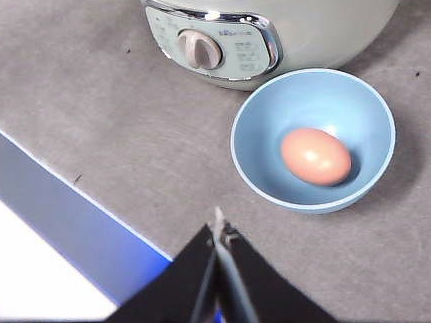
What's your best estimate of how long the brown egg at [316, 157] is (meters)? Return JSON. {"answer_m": 0.059}
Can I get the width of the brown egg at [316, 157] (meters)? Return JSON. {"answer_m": 0.041}
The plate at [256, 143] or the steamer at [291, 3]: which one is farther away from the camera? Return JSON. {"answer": "plate"}
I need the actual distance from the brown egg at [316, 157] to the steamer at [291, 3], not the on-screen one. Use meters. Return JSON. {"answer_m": 0.115}
